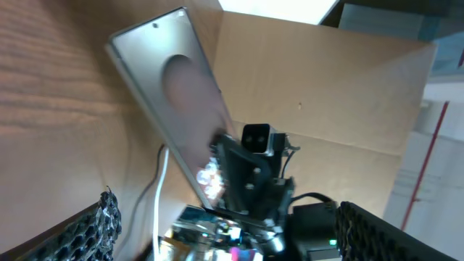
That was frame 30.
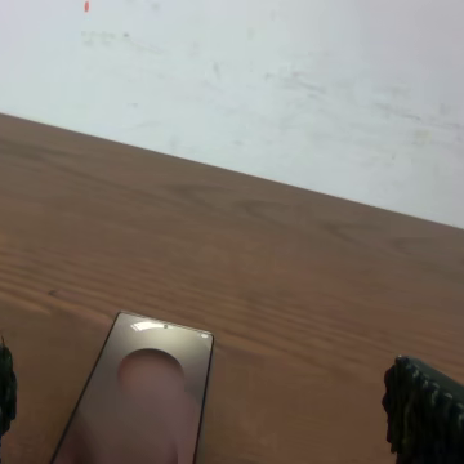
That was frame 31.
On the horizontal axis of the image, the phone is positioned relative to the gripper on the left.
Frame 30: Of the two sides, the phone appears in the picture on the left.
